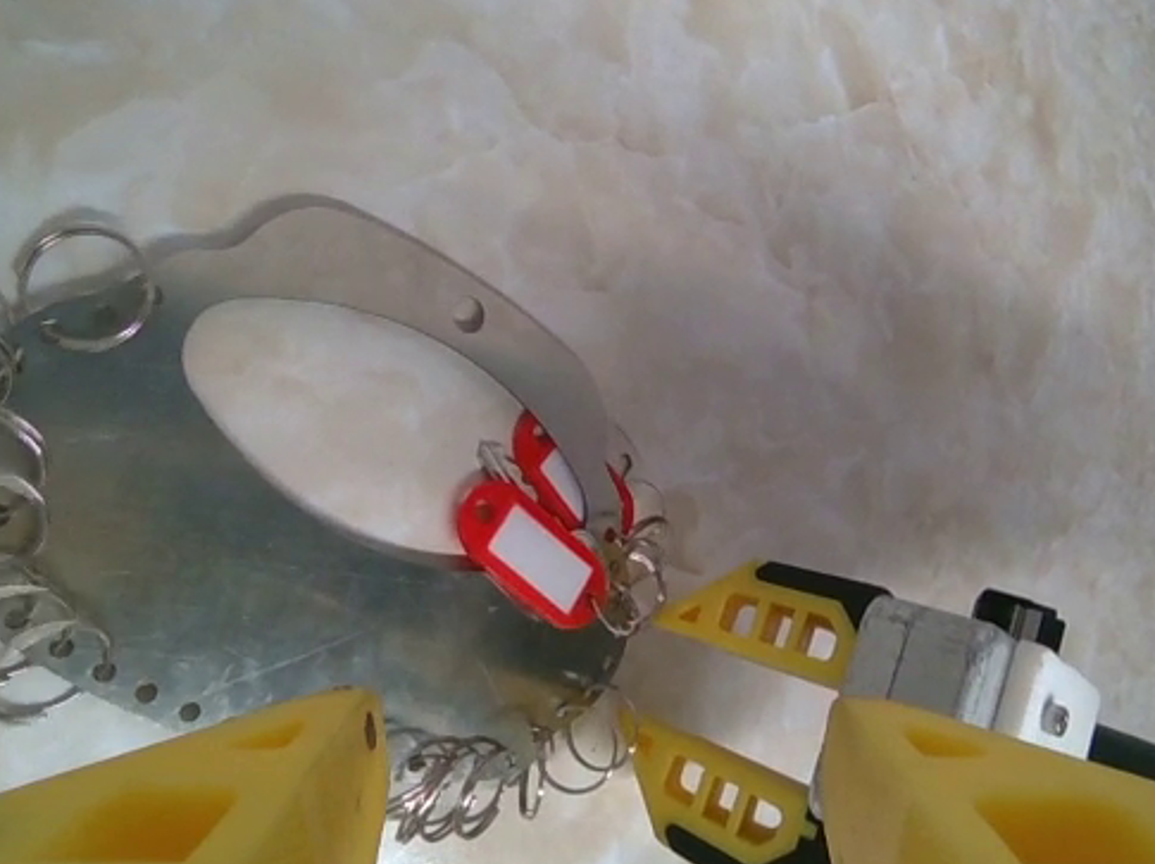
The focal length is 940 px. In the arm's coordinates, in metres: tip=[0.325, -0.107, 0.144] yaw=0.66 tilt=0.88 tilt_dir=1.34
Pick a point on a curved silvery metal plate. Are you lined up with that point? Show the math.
Curved silvery metal plate: pixel (236, 603)
Spot straight below the gripper: (164, 589)
Gap right in the picture ~ 0.014 m
Gap up in the picture ~ -0.005 m
Picture right, in the arm's axes = (cos(yaw), sin(yaw)) = (cos(0.66), sin(0.66)) = (0.790, 0.613)
Picture up, in the arm's axes = (-sin(yaw), cos(yaw)) = (-0.613, 0.790)
Move = gap right * picture right + gap up * picture up = 0.014 * (0.790, 0.613) + (-0.005) * (-0.613, 0.790) = (0.014, 0.005) m
New position = tip + move = (0.325, -0.107) + (0.014, 0.005) = (0.339, -0.102) m
Length of the move = sqrt(0.014**2 + 0.005**2) = 0.015 m
Lined up (within 0.02 m)? 0.015 < 0.02, so yes
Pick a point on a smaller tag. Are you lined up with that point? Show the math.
Smaller tag: pixel (515, 543)
Spot straight below the gripper: (164, 589)
Gap right in the picture ~ 0.081 m
Gap up in the picture ~ 0.005 m
Picture right, in the arm's axes = (cos(yaw), sin(yaw)) = (cos(0.66), sin(0.66)) = (0.790, 0.613)
Picture up, in the arm's axes = (-sin(yaw), cos(yaw)) = (-0.613, 0.790)
Move = gap right * picture right + gap up * picture up = 0.081 * (0.790, 0.613) + 0.005 * (-0.613, 0.790) = (0.061, 0.054) m
New position = tip + move = (0.325, -0.107) + (0.061, 0.054) = (0.386, -0.053) m
Length of the move = sqrt(0.061**2 + 0.054**2) = 0.081 m
Lined up (within 0.02 m)? 0.081 >= 0.02, so no
